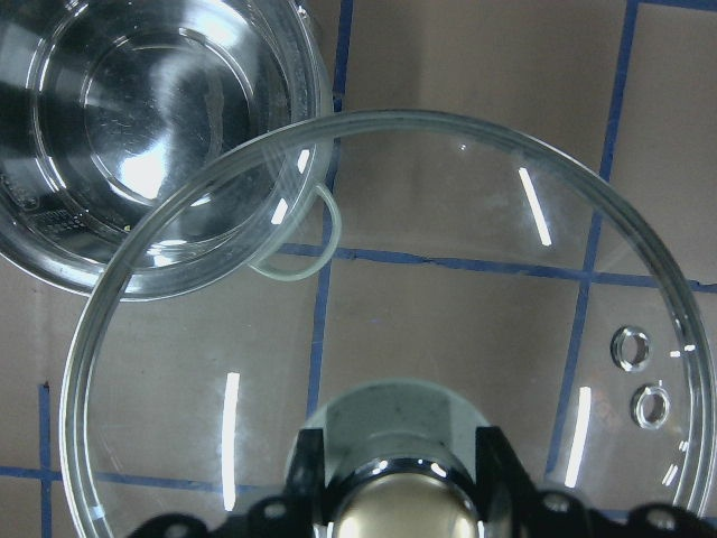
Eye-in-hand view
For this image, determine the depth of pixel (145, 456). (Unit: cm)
about 48.6cm
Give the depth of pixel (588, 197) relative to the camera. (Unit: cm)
about 19.5cm
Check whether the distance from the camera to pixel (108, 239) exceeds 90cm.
no
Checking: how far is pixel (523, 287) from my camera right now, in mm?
about 467mm
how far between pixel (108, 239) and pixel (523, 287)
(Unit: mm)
about 343mm
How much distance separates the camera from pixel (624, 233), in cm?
about 19.4cm
